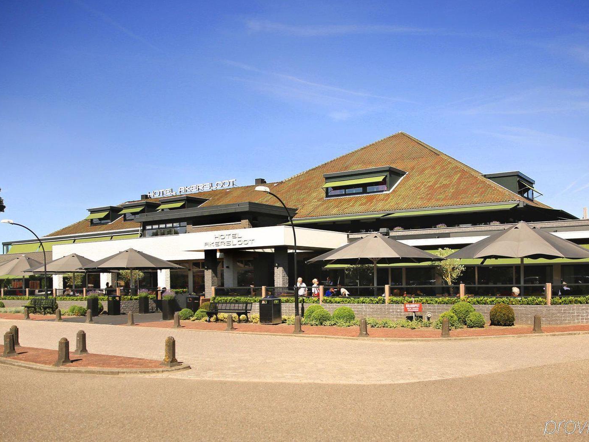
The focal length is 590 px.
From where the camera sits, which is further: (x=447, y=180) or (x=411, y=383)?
(x=447, y=180)

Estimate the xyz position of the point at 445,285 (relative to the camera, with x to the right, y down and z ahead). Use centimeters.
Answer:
(631, 271, 2413)

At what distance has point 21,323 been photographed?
29262 mm

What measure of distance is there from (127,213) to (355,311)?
1392 inches

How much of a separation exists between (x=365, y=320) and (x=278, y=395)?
9193 millimetres

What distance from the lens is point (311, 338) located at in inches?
767

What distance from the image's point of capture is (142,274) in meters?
42.0

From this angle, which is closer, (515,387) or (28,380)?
(515,387)

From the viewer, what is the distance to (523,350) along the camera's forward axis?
1492cm

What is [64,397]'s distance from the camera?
10.7m

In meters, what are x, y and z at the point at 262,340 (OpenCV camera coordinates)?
(-1.01, 3.86, 19.10)

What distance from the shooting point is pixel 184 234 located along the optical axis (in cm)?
3846

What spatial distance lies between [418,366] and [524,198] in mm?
30234

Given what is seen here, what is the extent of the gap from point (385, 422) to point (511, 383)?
360cm

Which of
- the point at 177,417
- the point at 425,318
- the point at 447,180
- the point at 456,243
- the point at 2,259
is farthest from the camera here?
the point at 2,259

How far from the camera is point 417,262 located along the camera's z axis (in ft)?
88.8

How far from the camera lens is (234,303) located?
25.9 meters

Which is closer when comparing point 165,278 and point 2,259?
point 165,278

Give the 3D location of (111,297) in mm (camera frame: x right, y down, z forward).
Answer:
(-9635, 4027, 31978)

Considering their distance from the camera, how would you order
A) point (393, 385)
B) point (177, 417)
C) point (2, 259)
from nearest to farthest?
point (177, 417) → point (393, 385) → point (2, 259)

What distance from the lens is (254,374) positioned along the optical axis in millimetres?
12419

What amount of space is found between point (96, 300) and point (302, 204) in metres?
18.3

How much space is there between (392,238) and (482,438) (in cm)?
2876
